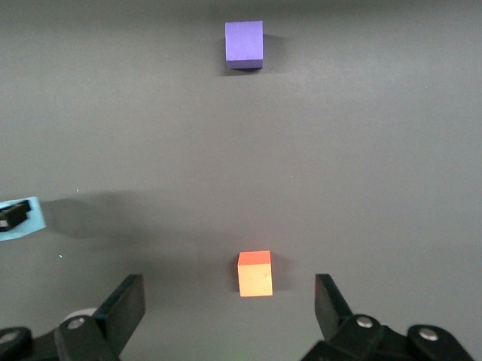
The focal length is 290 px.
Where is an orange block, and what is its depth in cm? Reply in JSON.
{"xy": [254, 273], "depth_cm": 53.0}
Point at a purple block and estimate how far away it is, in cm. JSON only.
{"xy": [244, 43], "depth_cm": 47.5}
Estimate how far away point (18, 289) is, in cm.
63.1
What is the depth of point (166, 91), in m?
0.55
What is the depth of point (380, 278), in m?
0.58
